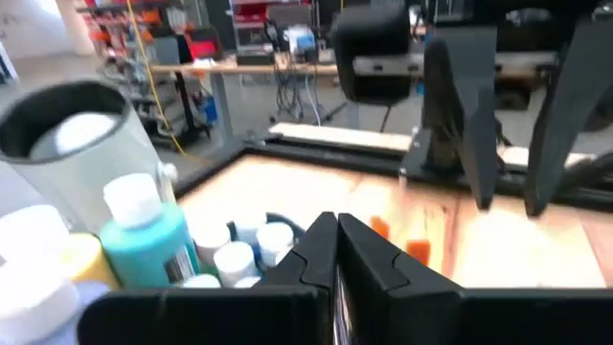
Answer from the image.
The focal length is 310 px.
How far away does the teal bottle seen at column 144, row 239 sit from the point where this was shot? 0.186 meters.
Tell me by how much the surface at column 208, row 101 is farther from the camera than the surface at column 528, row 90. 3.152 meters.
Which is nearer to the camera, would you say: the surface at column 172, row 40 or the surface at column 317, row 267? The surface at column 317, row 267.
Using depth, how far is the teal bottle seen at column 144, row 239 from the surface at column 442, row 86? 0.188 meters.
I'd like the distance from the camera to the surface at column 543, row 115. 0.128 meters.
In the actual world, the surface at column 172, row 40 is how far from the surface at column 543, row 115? 2.627 meters.
